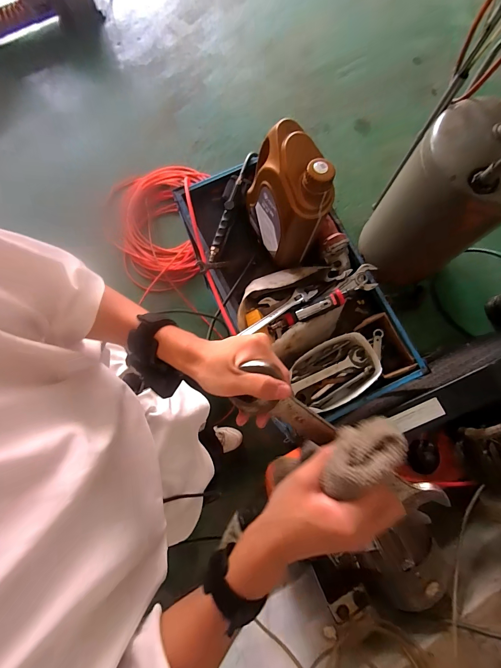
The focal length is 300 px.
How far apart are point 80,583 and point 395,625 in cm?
82.7

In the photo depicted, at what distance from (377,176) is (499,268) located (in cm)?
74.2

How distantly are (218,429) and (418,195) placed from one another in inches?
45.50

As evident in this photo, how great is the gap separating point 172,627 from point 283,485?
0.180 meters

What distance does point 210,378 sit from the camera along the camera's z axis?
0.972ft

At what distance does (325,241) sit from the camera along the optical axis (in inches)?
28.54

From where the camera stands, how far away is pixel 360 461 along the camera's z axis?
252 mm

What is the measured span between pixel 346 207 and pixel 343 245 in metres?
1.041

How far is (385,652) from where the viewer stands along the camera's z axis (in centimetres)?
69.1

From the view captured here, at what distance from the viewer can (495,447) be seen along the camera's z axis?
2.311 ft

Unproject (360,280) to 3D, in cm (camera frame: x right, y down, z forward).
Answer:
(25.7, -12.5, 71.0)

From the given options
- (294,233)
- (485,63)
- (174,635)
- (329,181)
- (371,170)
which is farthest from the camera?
(371,170)

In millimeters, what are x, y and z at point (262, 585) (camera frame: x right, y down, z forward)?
(11, 228, 276)

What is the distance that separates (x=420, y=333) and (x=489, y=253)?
19.86 inches

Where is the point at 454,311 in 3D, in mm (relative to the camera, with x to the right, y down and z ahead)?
(1070, -119, 1590)

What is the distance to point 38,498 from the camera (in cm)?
21.7

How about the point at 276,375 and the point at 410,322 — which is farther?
the point at 410,322

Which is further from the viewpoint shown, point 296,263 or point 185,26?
point 185,26

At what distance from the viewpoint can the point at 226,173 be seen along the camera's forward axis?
79.7cm

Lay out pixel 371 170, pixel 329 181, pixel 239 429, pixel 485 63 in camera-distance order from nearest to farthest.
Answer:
pixel 329 181
pixel 485 63
pixel 239 429
pixel 371 170

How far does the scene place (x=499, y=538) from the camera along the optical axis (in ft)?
2.675

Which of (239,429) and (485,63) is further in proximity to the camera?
(239,429)

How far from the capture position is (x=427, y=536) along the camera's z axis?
26.60 inches
